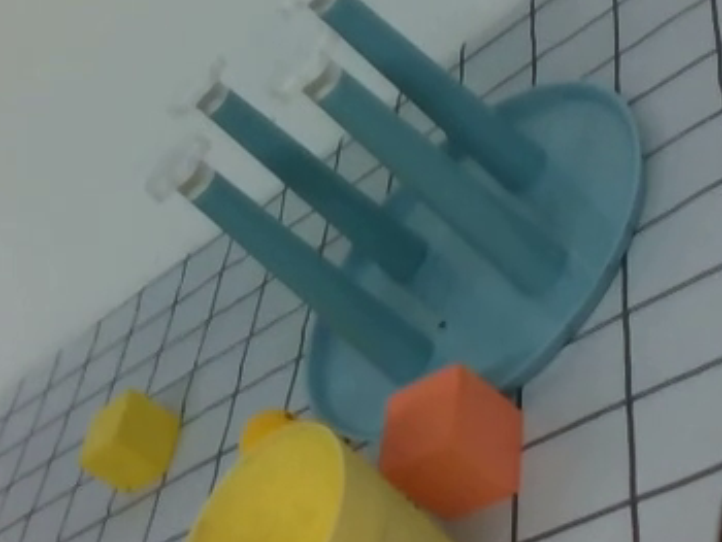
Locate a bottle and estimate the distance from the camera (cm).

The camera can't see the bottle from here.

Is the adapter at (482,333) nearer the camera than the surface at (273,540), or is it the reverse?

The camera can't see the adapter from here.

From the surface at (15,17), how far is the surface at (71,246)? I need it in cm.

15.6 cm

